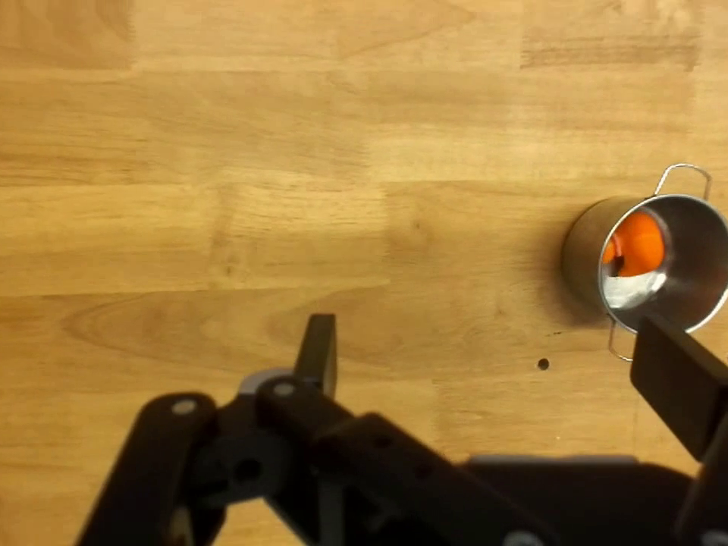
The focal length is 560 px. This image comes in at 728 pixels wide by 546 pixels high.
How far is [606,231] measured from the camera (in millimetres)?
363

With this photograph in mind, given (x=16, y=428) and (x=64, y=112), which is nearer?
(x=64, y=112)

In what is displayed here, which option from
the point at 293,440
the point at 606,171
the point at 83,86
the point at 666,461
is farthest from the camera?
the point at 666,461

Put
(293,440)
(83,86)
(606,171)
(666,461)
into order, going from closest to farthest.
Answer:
1. (293,440)
2. (83,86)
3. (606,171)
4. (666,461)

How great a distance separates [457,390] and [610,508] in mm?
355

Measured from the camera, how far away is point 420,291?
0.419 m

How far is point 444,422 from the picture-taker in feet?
1.431

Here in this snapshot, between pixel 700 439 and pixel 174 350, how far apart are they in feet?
1.189

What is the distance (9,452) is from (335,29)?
1.275ft

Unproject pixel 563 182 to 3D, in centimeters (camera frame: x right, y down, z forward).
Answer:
(14.8, -6.8, 41.1)

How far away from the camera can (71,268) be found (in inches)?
15.83

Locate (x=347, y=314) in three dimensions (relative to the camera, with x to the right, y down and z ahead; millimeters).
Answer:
(-12, 31, 419)

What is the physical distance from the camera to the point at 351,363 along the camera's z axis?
425 mm

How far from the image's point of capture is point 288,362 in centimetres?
42.2

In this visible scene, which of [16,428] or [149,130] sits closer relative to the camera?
[149,130]

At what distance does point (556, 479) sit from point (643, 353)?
78 millimetres

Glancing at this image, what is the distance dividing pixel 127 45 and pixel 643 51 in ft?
1.185

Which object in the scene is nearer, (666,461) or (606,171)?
(606,171)

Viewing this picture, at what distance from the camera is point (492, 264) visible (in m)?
0.418

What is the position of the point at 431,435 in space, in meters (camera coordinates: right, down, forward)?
(0.054, 0.129, 0.437)

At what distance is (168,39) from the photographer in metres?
0.379

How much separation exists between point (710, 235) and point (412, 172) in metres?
0.211

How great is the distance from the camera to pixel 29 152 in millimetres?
387
